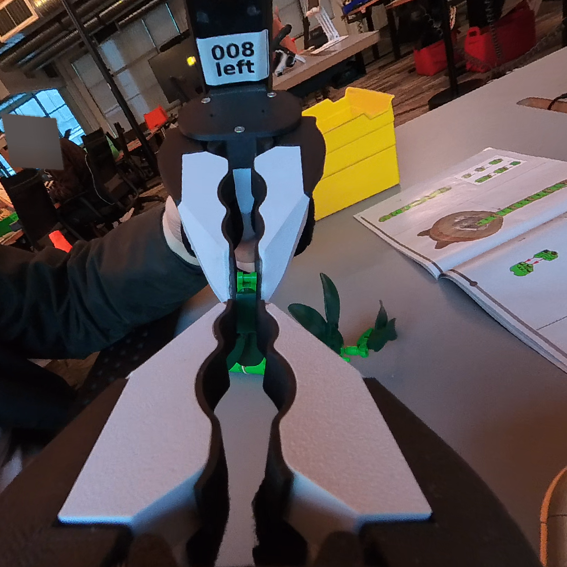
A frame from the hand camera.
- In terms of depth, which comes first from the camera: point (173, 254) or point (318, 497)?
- Pretty sure it's point (318, 497).
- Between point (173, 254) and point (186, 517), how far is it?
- I get 31.1 cm.
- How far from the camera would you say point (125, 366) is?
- Roughly 36.6 cm from the viewpoint.
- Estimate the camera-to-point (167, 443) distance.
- Depth: 7.1 cm.
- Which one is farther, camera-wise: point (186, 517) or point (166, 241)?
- Point (166, 241) sits farther back.
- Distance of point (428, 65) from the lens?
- Roughly 421.3 cm from the viewpoint.
